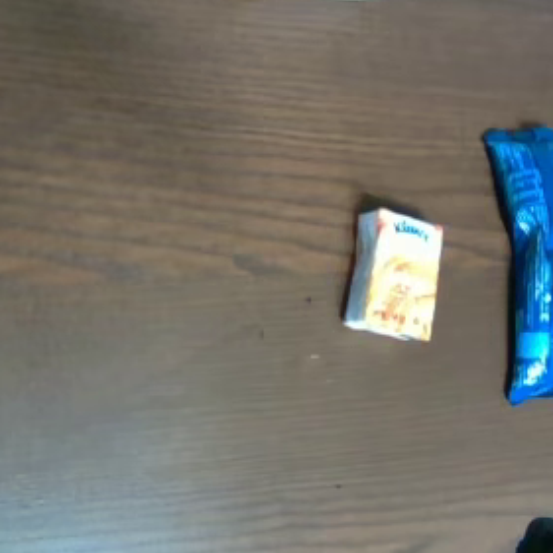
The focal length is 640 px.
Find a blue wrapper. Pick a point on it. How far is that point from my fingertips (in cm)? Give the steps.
Where the fingertips would meet: pixel (197, 552), depth ≈ 9.5 cm
Blue wrapper: pixel (530, 156), depth ≈ 44.4 cm
Forward = object depth − fingertip depth = 44.4 − 9.5 = 34.9 cm
Right of the fingertips ≈ 22.9 cm
Down from the fingertips ≈ -15.3 cm
Total distance = √(forward² + right² + down²) = √(34.9² + 22.9² + (-15.3)²) = 44.5 cm
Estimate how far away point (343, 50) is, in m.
0.427
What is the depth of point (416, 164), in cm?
44.0
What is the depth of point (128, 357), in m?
0.365
